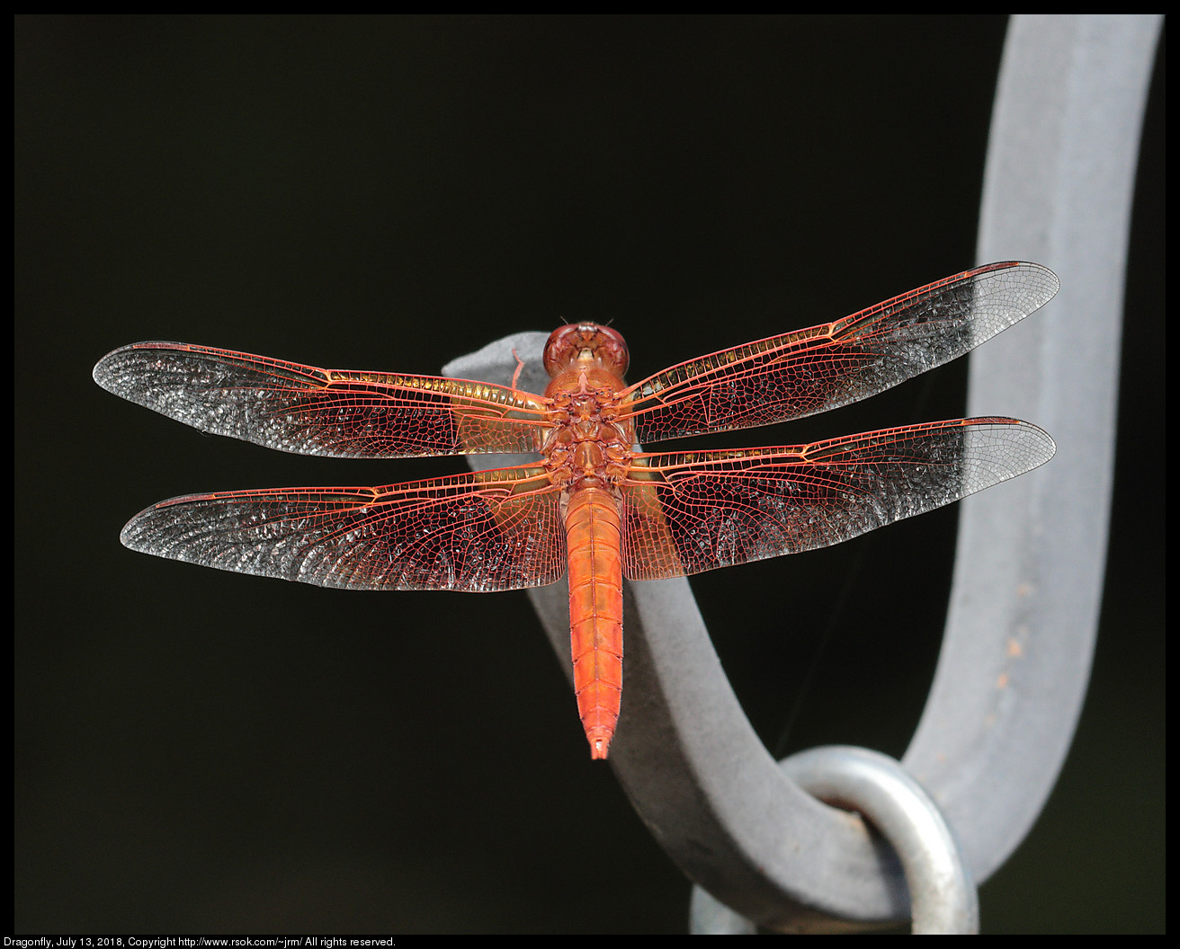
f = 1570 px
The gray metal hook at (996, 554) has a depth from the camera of 15.0 cm.
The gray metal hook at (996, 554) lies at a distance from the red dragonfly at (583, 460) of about 4.2 cm.
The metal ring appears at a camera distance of 12.6 cm.
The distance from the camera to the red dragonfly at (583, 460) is 13.6 cm.
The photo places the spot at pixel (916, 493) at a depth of 13.8 cm.
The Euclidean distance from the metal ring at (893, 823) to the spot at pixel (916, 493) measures 2.9 cm.
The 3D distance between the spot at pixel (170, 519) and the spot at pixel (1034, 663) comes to 7.9 cm.
